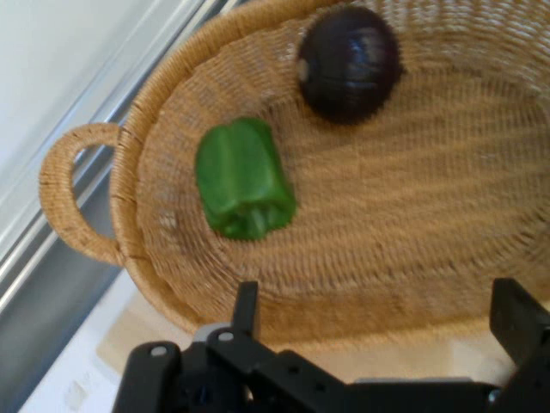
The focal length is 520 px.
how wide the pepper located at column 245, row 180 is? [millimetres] 60 millimetres
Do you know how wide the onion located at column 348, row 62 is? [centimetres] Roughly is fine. 7 centimetres
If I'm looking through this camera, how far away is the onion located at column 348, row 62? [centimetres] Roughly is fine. 35 centimetres
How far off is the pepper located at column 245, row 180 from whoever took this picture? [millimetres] 354 millimetres
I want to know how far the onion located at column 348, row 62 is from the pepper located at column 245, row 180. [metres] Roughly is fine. 0.11 metres
